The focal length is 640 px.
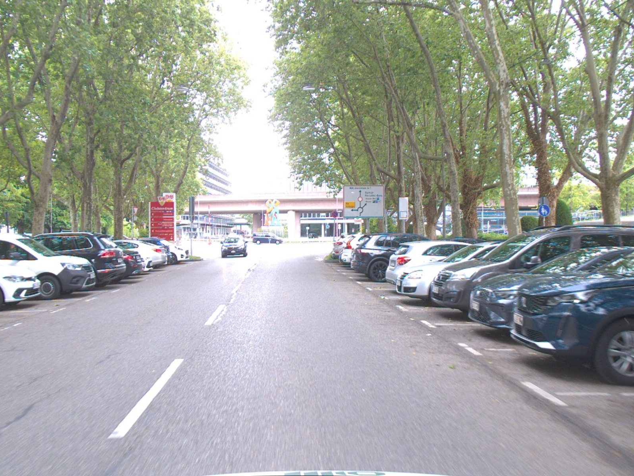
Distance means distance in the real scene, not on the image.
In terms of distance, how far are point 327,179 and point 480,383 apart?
4789cm

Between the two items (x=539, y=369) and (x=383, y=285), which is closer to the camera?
(x=539, y=369)

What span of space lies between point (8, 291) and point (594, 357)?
12188mm

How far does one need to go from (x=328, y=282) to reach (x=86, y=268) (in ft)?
25.8

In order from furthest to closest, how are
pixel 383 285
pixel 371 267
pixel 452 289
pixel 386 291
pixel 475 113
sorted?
pixel 475 113
pixel 371 267
pixel 383 285
pixel 386 291
pixel 452 289

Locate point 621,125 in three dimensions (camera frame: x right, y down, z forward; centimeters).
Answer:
(1621, -568, 3441)

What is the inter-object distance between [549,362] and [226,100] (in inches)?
1899

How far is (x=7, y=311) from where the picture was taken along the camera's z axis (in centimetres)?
1429

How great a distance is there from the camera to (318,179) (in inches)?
2159

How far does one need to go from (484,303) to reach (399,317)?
8.23 ft

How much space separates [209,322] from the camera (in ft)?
36.9

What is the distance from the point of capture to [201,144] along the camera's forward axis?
55016 millimetres

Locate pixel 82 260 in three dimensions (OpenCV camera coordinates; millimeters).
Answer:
(-6475, 573, 17506)

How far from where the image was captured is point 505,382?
698 centimetres

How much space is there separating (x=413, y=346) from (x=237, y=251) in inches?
1471

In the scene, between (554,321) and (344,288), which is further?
(344,288)

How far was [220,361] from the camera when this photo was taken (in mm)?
7857

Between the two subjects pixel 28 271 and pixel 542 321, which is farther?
pixel 28 271

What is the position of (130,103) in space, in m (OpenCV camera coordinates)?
(-9.54, -6.58, 32.58)

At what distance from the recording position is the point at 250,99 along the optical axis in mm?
58138

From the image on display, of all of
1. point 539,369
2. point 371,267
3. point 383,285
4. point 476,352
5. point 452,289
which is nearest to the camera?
point 539,369

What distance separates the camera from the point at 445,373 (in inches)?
291

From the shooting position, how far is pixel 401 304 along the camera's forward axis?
14.6m
